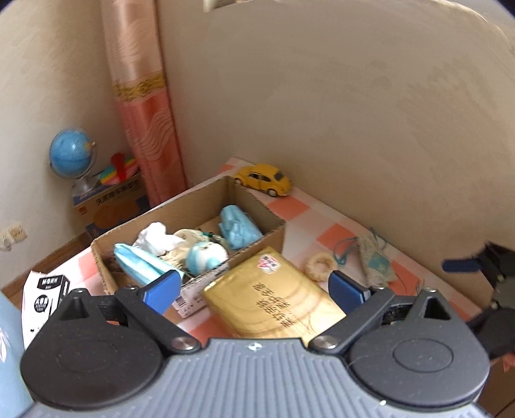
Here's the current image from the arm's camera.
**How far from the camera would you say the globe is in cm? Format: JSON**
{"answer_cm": 70.8}

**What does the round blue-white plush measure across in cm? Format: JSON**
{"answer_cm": 5.0}

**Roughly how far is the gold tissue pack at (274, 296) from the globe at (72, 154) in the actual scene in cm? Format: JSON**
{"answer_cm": 92.5}

